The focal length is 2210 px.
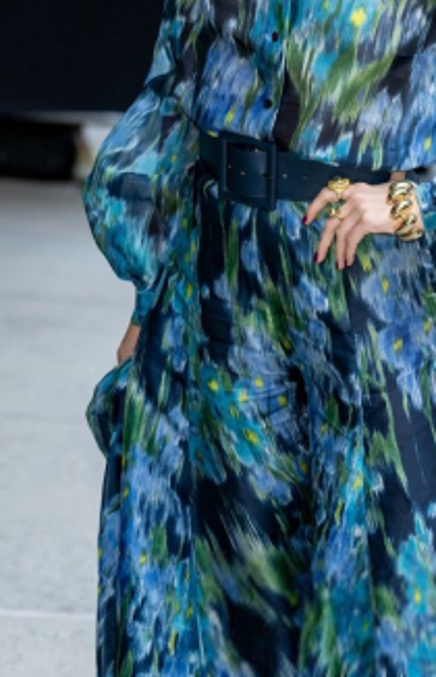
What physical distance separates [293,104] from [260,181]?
0.12 meters

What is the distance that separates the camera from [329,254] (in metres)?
3.00

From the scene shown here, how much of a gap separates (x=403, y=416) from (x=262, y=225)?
0.33 metres

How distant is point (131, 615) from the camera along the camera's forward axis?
3122 mm

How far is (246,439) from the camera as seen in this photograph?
121 inches

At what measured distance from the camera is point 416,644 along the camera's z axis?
3.01 meters

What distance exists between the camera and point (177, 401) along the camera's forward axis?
123 inches

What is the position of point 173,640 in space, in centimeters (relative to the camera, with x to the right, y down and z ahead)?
(-6, 43, 312)

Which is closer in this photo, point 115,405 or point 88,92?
point 115,405

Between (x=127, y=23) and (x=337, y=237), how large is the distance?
681cm

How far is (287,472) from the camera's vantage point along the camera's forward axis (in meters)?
3.10

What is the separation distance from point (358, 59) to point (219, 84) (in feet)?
0.76

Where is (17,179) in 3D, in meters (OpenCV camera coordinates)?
(-0.90, -0.72, 10.05)

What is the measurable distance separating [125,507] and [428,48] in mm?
771

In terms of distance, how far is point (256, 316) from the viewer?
3.08m

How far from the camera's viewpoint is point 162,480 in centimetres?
313

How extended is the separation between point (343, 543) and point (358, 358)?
0.25m

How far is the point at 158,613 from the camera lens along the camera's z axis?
312 cm

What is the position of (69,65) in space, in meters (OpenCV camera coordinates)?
(-0.64, -1.18, 9.62)

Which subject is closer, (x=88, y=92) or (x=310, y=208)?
(x=310, y=208)
